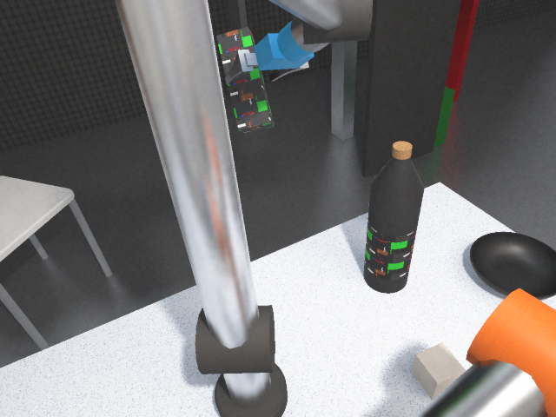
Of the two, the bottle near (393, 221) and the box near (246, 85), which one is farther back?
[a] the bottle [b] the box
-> [b] the box
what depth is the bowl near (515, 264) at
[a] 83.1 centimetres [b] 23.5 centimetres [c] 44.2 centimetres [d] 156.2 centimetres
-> [a] 83.1 centimetres
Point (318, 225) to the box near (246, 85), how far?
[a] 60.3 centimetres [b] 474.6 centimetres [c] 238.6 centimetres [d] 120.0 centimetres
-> [d] 120.0 centimetres
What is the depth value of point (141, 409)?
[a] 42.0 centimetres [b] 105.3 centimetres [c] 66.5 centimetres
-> [c] 66.5 centimetres
